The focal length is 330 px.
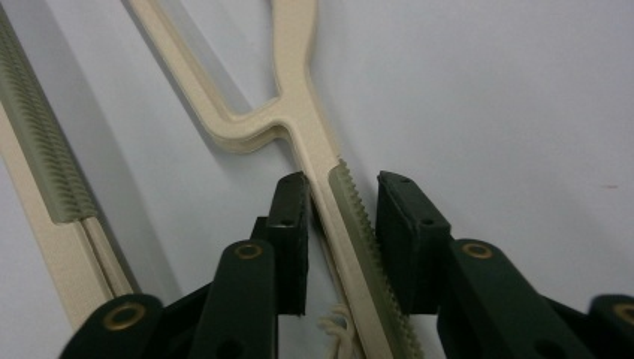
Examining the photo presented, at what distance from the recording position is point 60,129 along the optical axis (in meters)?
0.118

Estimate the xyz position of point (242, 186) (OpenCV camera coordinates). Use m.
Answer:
(-0.026, 0.002, 0.113)

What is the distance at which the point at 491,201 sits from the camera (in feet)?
0.374

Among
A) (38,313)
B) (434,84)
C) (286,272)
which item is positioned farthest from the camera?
(434,84)

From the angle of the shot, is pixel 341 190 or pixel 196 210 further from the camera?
pixel 196 210

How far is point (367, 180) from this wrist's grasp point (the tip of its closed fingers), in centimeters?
1.1

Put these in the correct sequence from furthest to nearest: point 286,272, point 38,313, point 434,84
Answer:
1. point 434,84
2. point 38,313
3. point 286,272

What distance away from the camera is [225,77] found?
4.93 inches

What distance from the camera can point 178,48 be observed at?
0.123 m

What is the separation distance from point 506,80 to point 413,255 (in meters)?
0.097

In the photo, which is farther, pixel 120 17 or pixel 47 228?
pixel 120 17

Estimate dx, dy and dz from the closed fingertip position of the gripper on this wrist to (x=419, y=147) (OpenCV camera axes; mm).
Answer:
(29, -18, 7)

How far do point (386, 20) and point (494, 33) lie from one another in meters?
0.045

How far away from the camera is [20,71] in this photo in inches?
4.65

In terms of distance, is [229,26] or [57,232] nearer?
[57,232]

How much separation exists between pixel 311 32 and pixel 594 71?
11.5cm

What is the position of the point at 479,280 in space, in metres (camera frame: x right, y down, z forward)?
(0.029, 0.018, 0.058)

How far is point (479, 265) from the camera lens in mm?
62

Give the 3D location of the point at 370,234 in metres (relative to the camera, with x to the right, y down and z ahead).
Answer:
(0.014, 0.015, 0.088)

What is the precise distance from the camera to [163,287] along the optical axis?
0.103 metres

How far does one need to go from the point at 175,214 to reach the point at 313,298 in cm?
5.4

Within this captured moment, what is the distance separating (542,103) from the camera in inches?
4.94

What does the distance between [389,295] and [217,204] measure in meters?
0.064

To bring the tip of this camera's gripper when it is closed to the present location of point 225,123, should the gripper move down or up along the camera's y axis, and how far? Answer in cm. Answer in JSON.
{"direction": "up", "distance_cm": 2.6}

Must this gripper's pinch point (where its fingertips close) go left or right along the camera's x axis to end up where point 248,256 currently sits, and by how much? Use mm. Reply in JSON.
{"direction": "left", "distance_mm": 22}

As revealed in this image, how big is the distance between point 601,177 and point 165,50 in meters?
0.168

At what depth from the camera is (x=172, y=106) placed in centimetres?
12.1
